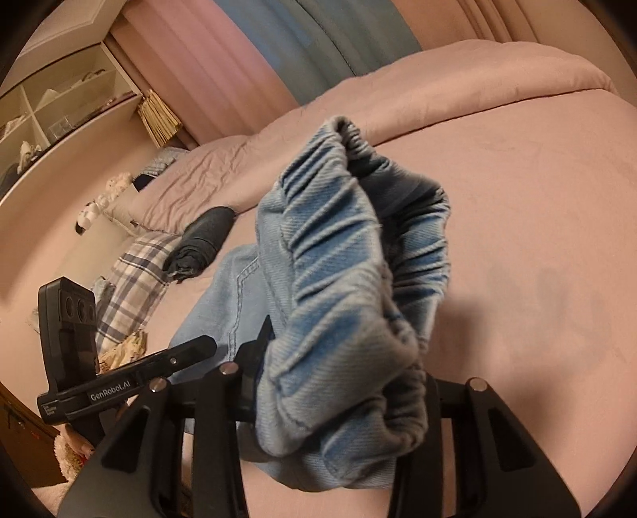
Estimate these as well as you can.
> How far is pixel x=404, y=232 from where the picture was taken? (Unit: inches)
3.7 in
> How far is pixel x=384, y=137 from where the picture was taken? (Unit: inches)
18.9 in
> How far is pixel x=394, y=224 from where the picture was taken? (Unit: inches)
3.8 in
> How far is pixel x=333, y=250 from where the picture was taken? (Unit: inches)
2.5 in
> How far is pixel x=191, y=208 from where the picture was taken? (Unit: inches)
35.7 in
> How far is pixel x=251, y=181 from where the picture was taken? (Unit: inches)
26.6 in
